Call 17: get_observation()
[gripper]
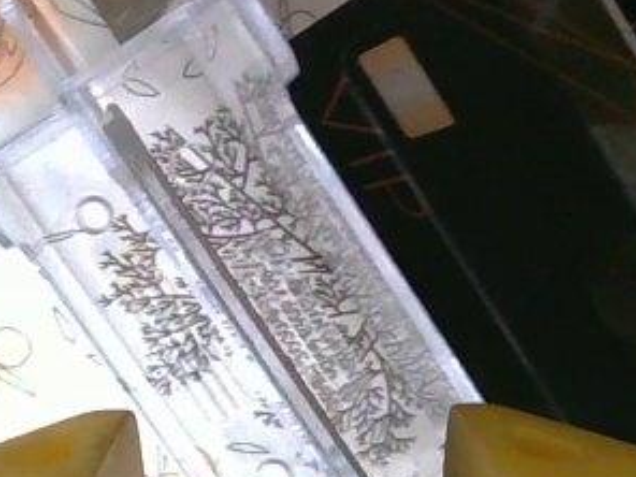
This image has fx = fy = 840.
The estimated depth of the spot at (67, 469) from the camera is 78 mm.
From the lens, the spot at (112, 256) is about 159 mm away.
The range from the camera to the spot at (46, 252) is 158 mm.
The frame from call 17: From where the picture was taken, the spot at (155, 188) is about 157 mm away.
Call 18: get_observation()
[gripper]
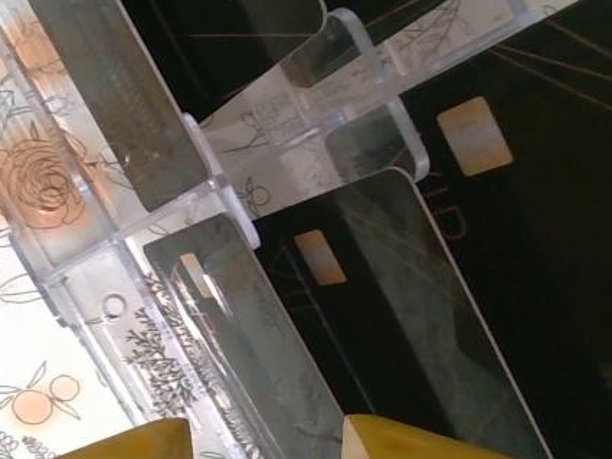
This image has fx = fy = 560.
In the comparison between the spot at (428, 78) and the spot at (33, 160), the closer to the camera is the spot at (428, 78).
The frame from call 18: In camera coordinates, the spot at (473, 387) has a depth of 91 mm.
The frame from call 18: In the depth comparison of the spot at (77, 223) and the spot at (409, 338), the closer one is the spot at (409, 338).
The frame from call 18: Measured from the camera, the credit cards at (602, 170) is 78 mm away.
